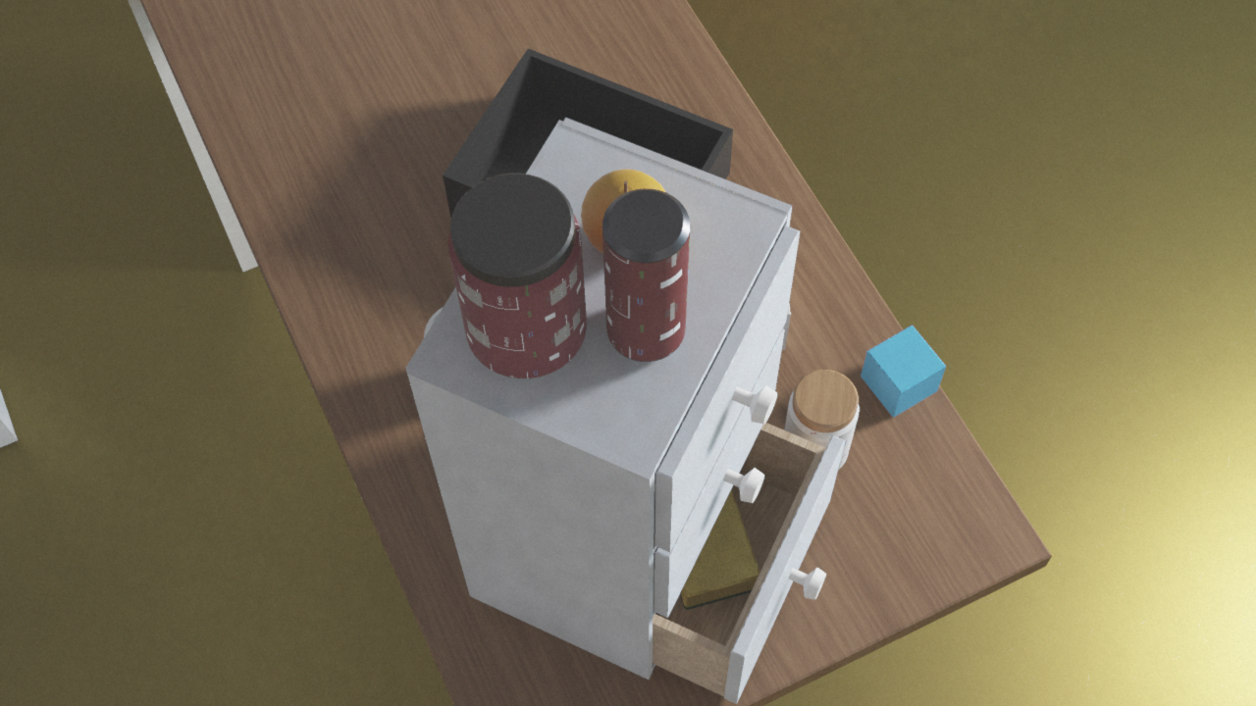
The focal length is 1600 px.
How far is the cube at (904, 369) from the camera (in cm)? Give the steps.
Real size ≈ 6.6 cm
Edge pixels: (875, 392), (930, 349)
Apparent size = √((930 − 875)² + (392 − 349)²) = 70 px
Distance from the camera = focal length × real size ÷ apparent size = 1600 × 6.6 ÷ 70 = 150.9 cm
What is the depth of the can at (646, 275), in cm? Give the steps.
Real size ≈ 5.1 cm
Edge pixels: (604, 275), (687, 275)
Apparent size = 687 − 604 = 83 px
Distance from the camera = focal length × real size ÷ apparent size = 1600 × 5.1 ÷ 83 = 98.3 cm
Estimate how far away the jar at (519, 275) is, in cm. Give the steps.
Real size ≈ 7.9 cm
Edge pixels: (454, 280), (583, 271)
Apparent size = √((583 − 454)² + (280 − 271)²) = 129 px
Distance from the camera = focal length × real size ÷ apparent size = 1600 × 7.9 ÷ 129 = 98.0 cm
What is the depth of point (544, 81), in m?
1.67
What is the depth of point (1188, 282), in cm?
264.9
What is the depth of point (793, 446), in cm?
139.4
